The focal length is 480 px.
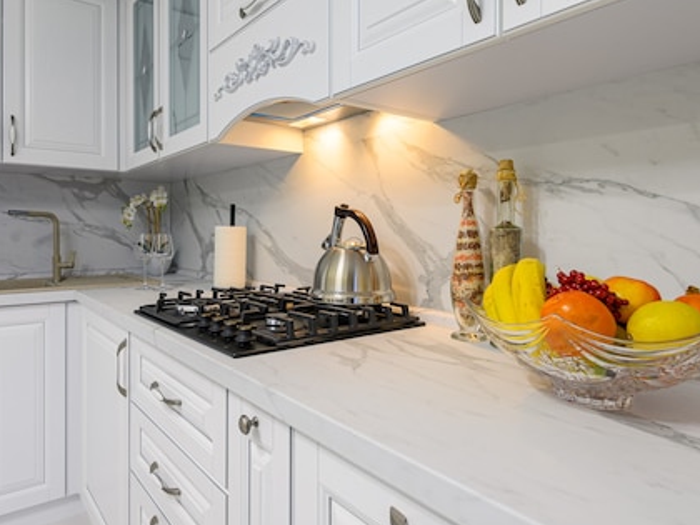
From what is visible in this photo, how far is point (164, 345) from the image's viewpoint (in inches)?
41.3

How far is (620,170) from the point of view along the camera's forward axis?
0.91m

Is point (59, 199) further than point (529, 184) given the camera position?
Yes

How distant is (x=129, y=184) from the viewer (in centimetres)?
246

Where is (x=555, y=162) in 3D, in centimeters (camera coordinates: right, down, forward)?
(42, -21, 100)

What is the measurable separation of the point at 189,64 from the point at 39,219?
50.5 inches

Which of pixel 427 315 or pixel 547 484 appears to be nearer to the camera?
pixel 547 484

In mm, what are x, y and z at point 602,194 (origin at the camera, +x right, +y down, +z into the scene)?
(476, -132, 940)

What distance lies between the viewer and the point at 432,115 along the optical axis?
3.82ft

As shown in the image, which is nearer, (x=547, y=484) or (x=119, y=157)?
(x=547, y=484)

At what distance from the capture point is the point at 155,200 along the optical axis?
6.70 feet

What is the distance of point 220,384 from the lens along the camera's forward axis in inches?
33.2

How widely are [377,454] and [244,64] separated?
1031mm

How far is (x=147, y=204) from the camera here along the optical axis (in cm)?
234

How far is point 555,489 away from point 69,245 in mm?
2458

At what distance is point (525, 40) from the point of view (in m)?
0.72

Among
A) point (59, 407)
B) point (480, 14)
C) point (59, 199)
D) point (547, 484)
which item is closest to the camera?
point (547, 484)

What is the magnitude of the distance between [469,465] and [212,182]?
1.95 meters

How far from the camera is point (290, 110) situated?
146cm

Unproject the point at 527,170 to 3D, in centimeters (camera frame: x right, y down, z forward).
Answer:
(38, -20, 105)

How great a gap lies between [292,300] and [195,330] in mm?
347

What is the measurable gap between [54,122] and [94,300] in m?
0.88

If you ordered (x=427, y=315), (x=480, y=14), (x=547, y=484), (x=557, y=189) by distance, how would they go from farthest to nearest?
(x=427, y=315) > (x=557, y=189) > (x=480, y=14) > (x=547, y=484)
